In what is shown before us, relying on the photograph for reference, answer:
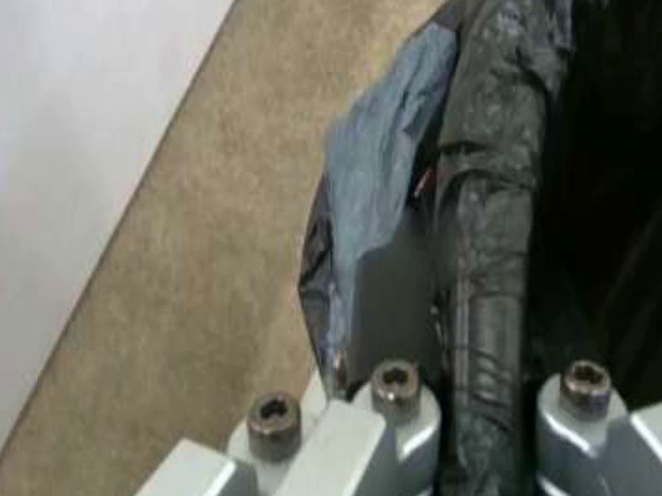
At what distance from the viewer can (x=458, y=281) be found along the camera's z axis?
4.12 inches

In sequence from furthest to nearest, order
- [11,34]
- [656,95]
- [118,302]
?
[118,302], [11,34], [656,95]

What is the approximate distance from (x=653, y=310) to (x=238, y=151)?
45.8cm

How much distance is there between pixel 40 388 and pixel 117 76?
0.187m

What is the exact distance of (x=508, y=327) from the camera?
100 mm

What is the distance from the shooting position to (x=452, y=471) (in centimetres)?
9.6

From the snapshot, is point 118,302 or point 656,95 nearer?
point 656,95

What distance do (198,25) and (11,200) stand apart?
258 millimetres

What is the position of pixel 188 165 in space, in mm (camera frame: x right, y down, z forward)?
(-130, -57, 580)

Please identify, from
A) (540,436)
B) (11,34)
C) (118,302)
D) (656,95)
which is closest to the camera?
(540,436)

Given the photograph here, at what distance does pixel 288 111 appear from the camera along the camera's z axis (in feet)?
2.074

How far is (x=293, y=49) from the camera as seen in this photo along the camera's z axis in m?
0.671

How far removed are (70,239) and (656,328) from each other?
41.3 cm

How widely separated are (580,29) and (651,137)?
0.066m

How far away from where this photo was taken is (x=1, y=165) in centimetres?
38.7

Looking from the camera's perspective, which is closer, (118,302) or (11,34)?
(11,34)

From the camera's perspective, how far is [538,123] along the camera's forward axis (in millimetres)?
111

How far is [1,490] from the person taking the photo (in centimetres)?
44.8

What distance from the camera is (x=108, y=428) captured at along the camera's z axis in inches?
18.48

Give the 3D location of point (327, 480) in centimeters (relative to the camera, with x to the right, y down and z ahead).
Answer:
(0.0, 2.3, 8.1)

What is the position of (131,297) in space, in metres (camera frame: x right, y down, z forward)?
(-0.161, 0.030, 0.516)

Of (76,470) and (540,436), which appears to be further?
(76,470)

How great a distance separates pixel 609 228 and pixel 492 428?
0.117 metres
